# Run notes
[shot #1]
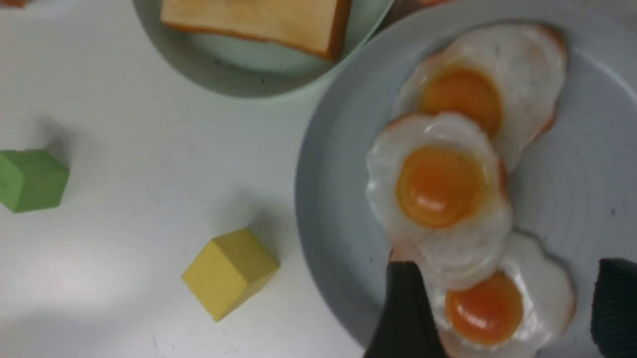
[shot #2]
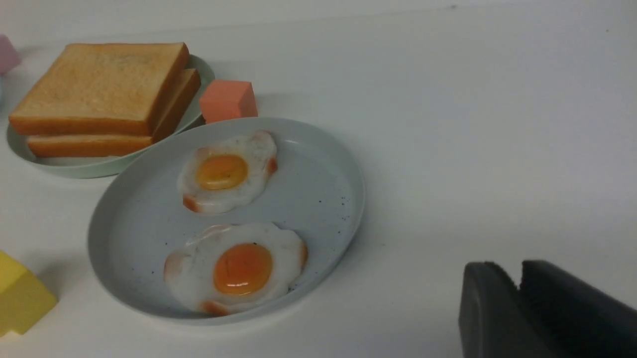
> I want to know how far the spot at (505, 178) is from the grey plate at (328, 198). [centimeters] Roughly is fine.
Around 13 cm
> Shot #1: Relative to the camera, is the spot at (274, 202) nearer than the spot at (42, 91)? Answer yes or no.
Yes
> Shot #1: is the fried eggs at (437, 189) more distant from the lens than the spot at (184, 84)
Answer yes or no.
No
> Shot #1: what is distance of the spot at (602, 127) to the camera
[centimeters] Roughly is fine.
Around 21 cm
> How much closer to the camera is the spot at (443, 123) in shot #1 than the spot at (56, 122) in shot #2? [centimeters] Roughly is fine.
15 cm
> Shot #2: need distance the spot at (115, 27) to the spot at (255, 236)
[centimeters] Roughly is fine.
Around 42 cm
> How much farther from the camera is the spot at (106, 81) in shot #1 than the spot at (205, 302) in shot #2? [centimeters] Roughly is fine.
6 cm
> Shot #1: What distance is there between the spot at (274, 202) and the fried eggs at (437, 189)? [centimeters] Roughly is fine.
Around 11 cm
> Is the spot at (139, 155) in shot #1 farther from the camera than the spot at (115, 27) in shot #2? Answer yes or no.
No
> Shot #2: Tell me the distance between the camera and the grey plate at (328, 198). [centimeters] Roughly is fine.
Around 33 cm
